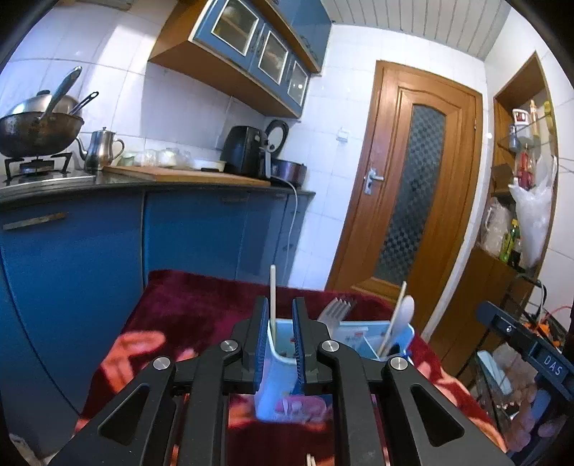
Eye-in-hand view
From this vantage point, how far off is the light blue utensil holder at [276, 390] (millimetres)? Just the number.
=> 180
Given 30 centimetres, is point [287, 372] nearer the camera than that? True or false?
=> true
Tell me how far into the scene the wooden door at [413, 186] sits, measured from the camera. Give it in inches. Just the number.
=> 48.7
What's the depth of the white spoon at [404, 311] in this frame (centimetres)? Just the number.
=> 24.5
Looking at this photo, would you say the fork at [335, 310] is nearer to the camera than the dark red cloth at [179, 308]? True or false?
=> true
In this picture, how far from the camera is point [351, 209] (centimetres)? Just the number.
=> 143.6
